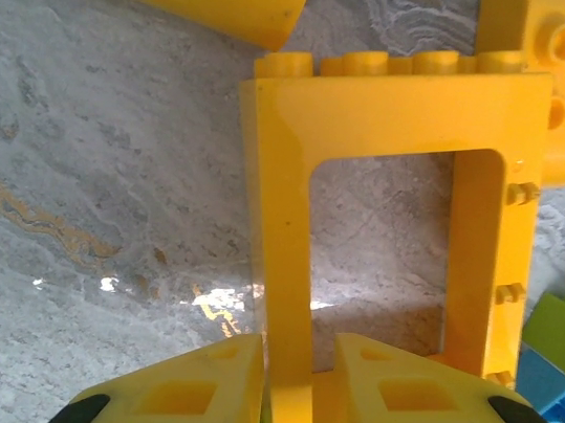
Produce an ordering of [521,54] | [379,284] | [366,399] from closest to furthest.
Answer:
[366,399] → [521,54] → [379,284]

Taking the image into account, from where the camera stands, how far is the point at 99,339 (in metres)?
0.114

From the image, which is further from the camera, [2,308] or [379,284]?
[379,284]

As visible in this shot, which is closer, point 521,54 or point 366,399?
point 366,399

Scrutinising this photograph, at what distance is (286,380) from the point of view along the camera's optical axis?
0.090 m

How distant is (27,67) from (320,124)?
6.8 centimetres

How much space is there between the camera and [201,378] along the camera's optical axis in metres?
0.071

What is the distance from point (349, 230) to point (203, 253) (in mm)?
42

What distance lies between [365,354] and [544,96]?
65 millimetres

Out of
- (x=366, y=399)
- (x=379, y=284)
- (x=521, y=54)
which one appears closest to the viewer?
(x=366, y=399)

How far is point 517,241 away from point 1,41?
124 mm

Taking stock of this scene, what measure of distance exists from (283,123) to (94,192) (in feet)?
0.183

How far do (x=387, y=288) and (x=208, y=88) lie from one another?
0.260 ft

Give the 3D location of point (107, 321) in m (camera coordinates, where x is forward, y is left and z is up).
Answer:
(0.113, 0.048, -0.030)

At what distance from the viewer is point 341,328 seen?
129 mm

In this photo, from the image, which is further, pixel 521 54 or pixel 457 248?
pixel 457 248

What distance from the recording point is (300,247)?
0.268 ft

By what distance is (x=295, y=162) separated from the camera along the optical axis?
77mm

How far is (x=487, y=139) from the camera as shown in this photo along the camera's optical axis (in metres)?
0.084

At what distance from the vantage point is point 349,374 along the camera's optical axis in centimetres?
7.0

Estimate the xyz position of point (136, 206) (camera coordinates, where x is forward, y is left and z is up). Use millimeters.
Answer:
(106, 37, 1)

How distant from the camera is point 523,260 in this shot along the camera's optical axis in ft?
0.312

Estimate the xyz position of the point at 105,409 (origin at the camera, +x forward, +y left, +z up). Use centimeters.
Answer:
(6.1, 2.6, -2.9)
